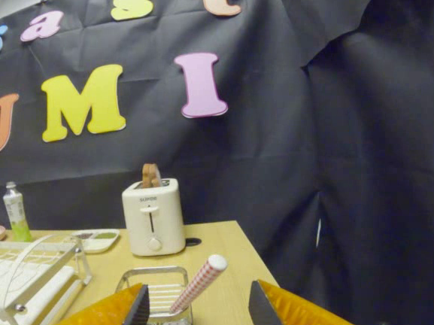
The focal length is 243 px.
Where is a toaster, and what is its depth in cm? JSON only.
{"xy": [153, 216], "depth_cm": 50.2}
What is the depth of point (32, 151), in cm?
80.0
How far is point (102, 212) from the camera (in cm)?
85.7
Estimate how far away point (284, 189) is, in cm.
89.9
